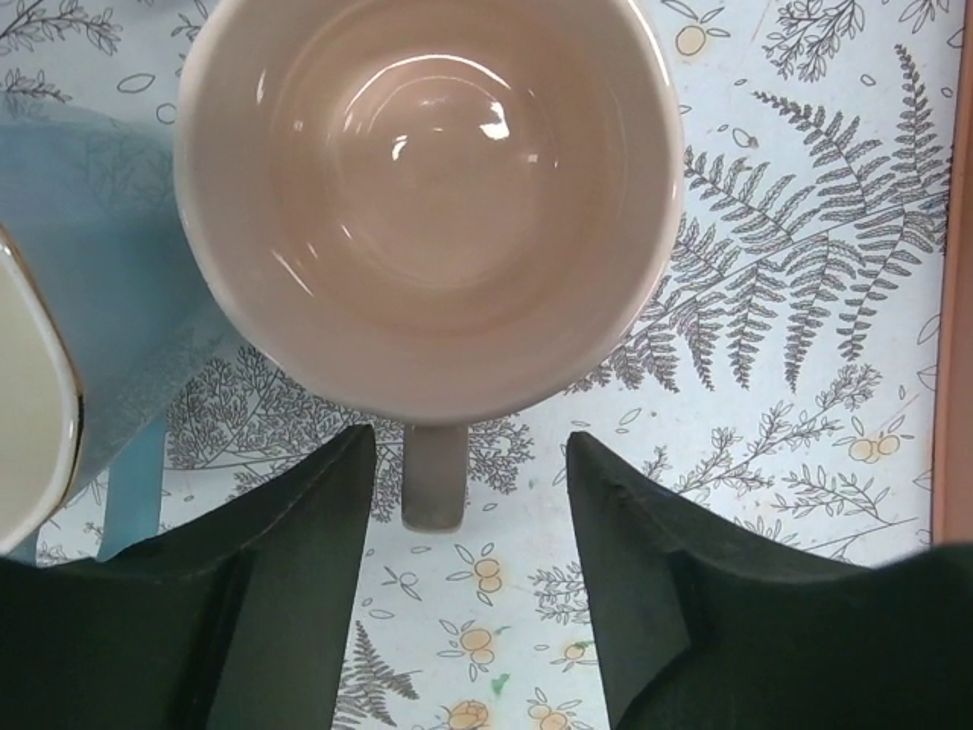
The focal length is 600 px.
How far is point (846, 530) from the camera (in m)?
0.24
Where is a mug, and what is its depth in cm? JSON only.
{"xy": [431, 189], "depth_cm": 17.9}
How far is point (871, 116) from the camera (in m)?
0.18
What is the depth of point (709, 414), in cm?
21.6
